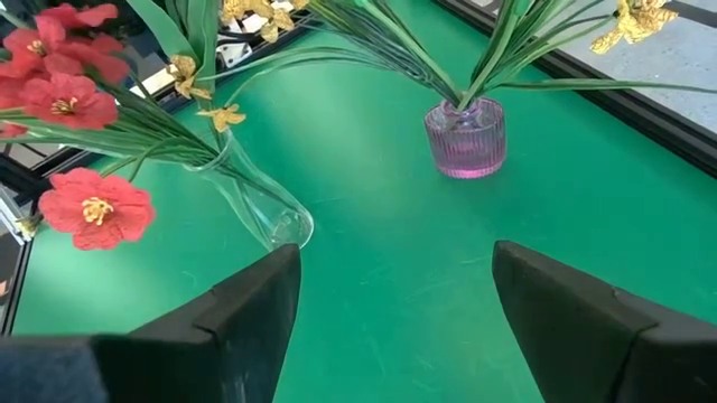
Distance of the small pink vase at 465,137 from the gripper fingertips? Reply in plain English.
The separation between the fingertips and the small pink vase at 465,137 measures 0.237m.
